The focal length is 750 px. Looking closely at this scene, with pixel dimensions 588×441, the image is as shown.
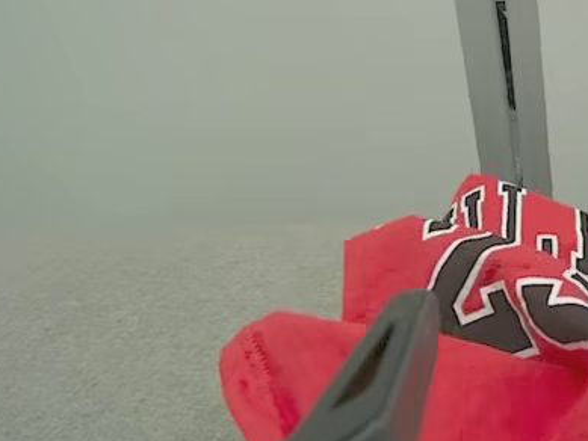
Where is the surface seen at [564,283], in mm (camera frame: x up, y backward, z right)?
(-20, -231, 85)

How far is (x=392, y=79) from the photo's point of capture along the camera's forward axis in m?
0.77

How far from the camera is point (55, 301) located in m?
0.51

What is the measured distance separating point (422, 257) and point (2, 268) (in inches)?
14.73

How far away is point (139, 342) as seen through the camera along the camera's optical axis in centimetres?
43.5

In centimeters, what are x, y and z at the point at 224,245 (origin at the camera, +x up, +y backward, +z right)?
(-1.7, -52.9, -4.1)

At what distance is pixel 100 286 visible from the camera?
1.672 feet

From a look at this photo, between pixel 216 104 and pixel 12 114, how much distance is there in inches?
10.27

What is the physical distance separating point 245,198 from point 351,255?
1.972ft

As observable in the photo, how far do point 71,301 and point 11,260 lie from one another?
107mm

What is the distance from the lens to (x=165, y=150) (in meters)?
0.93

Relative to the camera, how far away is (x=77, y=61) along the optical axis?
926 mm

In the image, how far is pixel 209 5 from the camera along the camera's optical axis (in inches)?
32.39

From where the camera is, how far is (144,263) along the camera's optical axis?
0.53m

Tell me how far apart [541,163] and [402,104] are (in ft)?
0.51

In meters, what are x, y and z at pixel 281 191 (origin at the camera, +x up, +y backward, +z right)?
(0.032, -0.891, -0.010)

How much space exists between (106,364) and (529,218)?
231 millimetres

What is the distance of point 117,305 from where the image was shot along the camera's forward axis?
0.48 meters
